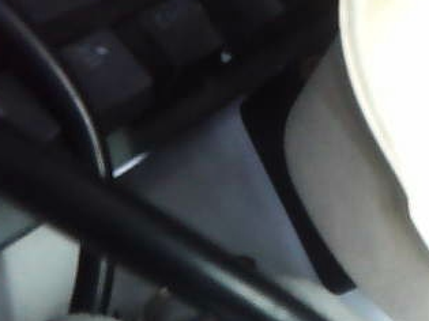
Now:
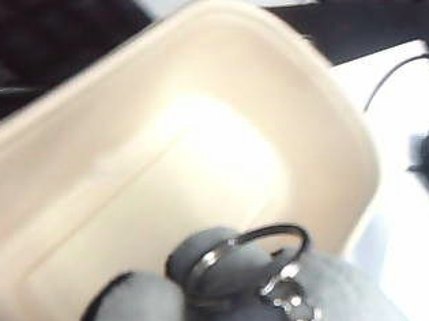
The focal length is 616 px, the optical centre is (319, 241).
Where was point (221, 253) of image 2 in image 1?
moved
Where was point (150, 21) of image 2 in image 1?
out of view
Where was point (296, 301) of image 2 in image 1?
moved
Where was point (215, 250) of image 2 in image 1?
moved
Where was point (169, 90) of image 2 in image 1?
out of view
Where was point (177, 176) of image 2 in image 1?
out of view
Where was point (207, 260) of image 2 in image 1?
moved
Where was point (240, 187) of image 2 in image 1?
out of view
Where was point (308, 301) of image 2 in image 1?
moved
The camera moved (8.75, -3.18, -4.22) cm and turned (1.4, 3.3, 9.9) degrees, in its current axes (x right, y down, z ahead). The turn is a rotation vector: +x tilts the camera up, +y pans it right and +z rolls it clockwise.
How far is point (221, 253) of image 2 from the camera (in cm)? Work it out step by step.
Same point in image 1: it moved, so can't triangulate
Depth by eye ~ 11.6 cm
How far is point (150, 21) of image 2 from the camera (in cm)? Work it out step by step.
Same point in image 1: out of view, so can't triangulate
Depth by eye ~ 27.6 cm
